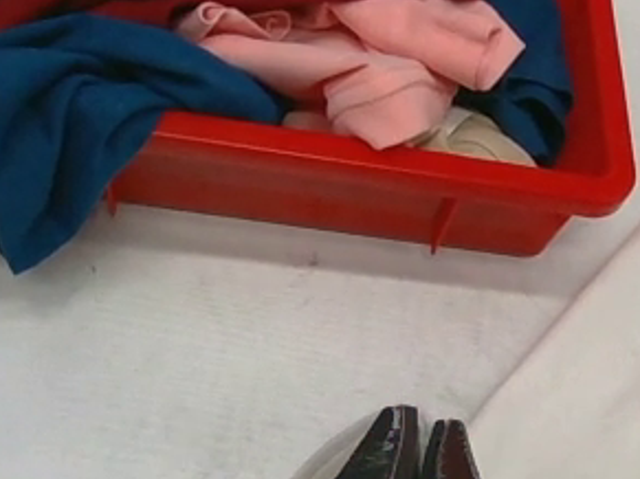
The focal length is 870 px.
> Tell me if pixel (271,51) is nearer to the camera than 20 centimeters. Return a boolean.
False
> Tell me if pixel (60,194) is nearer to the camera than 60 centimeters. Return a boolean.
True
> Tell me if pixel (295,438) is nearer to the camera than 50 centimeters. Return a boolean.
True
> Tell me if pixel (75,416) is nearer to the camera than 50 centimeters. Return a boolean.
True
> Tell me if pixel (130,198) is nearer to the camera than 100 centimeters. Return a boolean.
True
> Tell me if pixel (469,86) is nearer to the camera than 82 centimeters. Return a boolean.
True
